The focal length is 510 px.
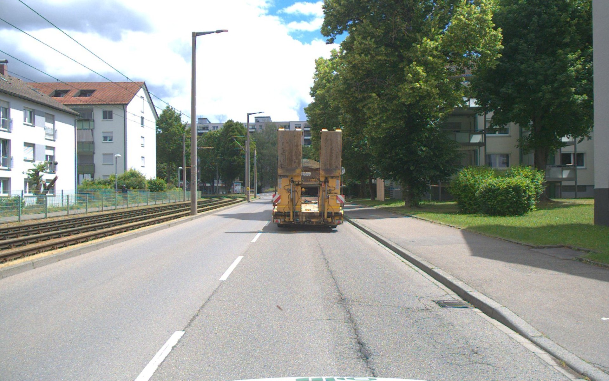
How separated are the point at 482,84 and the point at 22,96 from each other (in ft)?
112

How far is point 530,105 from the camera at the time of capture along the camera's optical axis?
97.4ft

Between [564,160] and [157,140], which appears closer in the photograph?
[564,160]

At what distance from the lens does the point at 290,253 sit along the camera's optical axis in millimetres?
12226

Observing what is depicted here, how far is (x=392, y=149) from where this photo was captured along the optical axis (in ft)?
98.2

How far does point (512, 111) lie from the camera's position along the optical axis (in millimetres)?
29538

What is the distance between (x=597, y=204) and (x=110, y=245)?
52.1 ft

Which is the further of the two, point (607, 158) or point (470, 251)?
point (607, 158)

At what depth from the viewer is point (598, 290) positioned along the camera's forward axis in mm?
7080

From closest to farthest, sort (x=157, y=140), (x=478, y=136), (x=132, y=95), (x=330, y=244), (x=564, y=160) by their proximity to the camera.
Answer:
1. (x=330, y=244)
2. (x=478, y=136)
3. (x=564, y=160)
4. (x=132, y=95)
5. (x=157, y=140)

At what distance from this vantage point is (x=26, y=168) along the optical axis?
4105 centimetres

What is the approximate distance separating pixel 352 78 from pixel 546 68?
10764 mm

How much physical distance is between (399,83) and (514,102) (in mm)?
7355

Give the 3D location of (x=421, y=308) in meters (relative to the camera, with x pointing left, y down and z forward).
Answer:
(-1.47, 1.52, 6.77)

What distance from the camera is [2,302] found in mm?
6817

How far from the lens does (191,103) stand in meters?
28.0

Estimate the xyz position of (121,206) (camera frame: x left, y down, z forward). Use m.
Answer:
(13.42, 1.33, 36.67)

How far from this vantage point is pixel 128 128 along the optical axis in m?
67.1

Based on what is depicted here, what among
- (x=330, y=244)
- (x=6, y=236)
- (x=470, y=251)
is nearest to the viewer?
(x=470, y=251)

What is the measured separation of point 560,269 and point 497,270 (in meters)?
1.03

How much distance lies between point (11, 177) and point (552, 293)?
41464 millimetres

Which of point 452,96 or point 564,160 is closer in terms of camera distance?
point 452,96

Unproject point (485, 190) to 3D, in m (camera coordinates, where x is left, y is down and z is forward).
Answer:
(-7.84, 0.16, 22.84)
